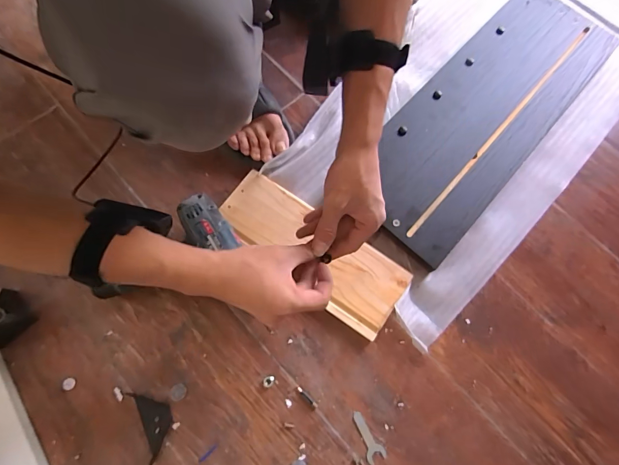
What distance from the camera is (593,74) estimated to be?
0.549 meters

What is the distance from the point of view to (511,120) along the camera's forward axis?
53.1 centimetres

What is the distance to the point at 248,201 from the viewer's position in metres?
0.533

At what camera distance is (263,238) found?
0.517 m

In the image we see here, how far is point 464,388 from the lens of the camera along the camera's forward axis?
45.2 centimetres

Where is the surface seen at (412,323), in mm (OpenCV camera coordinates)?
(149, 129, 467)

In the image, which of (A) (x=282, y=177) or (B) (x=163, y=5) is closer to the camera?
(B) (x=163, y=5)

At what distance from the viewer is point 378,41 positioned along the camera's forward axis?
323mm

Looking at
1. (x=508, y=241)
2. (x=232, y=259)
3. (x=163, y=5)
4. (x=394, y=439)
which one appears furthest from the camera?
(x=508, y=241)

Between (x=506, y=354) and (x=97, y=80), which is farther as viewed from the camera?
(x=506, y=354)

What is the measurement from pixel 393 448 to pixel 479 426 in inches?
4.76

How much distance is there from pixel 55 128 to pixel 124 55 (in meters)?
0.522

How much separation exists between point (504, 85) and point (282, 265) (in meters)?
0.492

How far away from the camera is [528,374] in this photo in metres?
0.448

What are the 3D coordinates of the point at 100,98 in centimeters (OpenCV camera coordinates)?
(-11.3, -7.3, 19.8)

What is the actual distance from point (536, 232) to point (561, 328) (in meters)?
0.149

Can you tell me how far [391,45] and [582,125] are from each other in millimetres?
459

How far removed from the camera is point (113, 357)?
48.8cm

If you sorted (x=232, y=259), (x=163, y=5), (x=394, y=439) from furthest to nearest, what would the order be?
(x=394, y=439), (x=232, y=259), (x=163, y=5)

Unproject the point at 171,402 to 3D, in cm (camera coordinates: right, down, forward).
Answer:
(-18.0, 22.6, 47.0)

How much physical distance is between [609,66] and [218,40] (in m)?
0.738

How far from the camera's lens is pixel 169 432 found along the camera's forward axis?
1.505ft
